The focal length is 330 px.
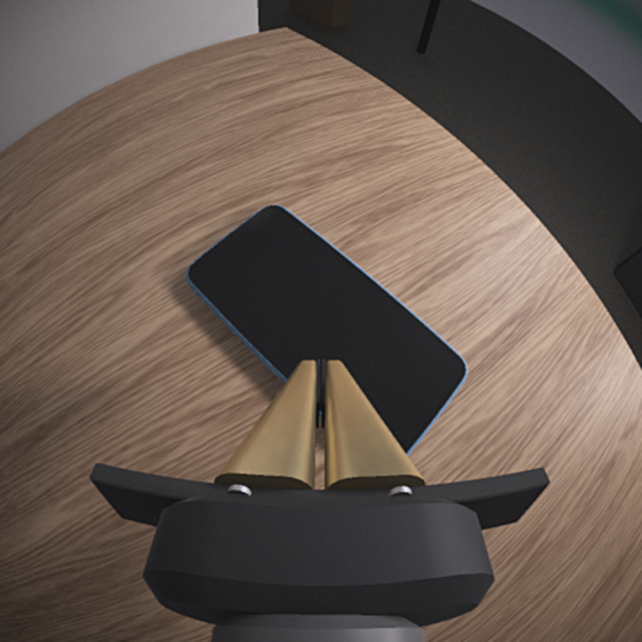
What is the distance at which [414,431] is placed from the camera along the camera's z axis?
154mm

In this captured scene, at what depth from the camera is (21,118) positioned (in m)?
0.28

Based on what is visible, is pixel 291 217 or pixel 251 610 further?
pixel 291 217

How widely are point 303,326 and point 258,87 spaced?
25.3 cm

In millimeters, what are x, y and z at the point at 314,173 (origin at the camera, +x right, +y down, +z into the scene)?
(-4, -105, 221)

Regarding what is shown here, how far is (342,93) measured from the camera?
0.27 meters

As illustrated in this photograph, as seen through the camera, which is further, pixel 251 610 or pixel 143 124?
pixel 143 124

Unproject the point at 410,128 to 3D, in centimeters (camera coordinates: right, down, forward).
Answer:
(7.9, -16.9, 25.2)

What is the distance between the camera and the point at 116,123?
240mm

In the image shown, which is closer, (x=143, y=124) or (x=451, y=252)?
(x=451, y=252)

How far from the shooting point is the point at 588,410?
6.73 inches

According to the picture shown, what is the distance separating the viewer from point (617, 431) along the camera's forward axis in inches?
6.54

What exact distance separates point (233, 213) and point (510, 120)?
1797 millimetres

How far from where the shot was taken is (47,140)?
0.23 m

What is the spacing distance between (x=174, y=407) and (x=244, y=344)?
0.166 feet

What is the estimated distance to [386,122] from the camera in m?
0.25

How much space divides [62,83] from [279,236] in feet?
1.54

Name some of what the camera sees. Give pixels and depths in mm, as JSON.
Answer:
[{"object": "phone", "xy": [327, 319], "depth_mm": 173}]
